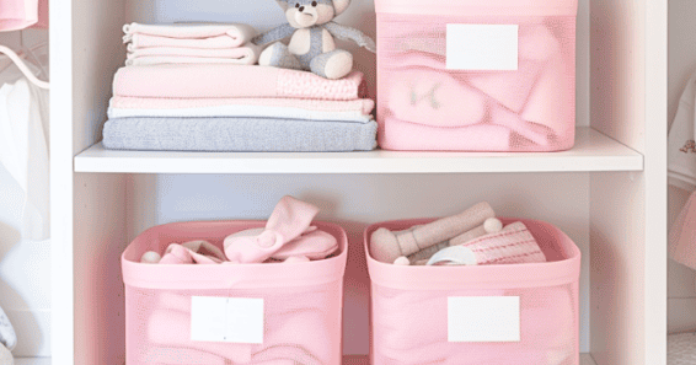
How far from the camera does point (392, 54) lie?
1338mm

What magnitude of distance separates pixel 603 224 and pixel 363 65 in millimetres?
496

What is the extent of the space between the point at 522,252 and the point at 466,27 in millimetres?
349

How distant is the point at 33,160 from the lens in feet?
5.08

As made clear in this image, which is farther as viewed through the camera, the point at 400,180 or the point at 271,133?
the point at 400,180

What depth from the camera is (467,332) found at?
52.3 inches

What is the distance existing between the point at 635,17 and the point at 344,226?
659 mm

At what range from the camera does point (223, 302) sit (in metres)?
1.35

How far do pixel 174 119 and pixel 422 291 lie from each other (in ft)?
1.40

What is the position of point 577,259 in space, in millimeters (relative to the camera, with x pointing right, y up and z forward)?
(327, -111, 1343)

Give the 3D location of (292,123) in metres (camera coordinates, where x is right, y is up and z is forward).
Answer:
(-0.08, 0.08, 1.36)

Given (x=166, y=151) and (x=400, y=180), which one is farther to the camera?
(x=400, y=180)

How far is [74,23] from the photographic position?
4.32 ft

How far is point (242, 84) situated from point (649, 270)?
24.8 inches

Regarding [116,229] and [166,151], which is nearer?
[166,151]

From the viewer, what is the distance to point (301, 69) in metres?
1.45

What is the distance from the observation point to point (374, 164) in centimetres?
127

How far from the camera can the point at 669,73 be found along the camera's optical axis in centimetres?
162

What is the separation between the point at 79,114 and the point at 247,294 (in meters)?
0.34

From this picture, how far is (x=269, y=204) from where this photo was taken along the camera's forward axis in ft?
5.63

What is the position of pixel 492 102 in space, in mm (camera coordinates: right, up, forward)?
(202, 112, 1320)
